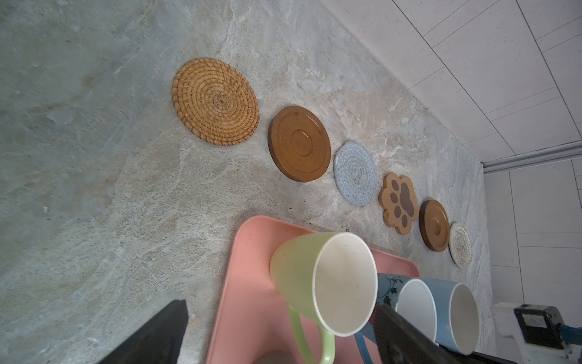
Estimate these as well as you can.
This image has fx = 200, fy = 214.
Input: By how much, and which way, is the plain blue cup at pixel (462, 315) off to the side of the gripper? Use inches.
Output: right 10.1
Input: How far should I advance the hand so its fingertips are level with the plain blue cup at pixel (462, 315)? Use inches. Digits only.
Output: 4.7
